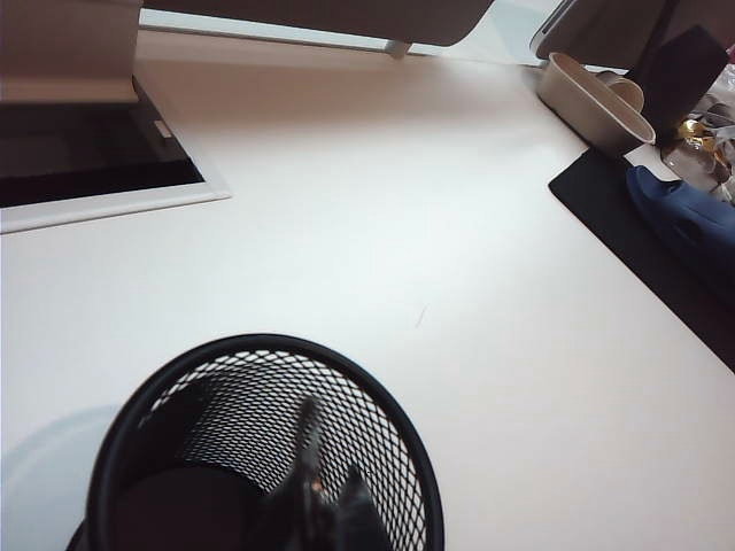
**From the camera's point of view, how much farther is point (620, 342) than point (363, 231) in cm?**
9.4

**Does point (675, 441) fall at a range of less than 30 cm from the camera? Write 1 for yes and 0 for no.**
0

**Depth ordering question: point (633, 92) in front of point (606, 470) relative to the camera? Write 1 for yes and 0 for no.**
0

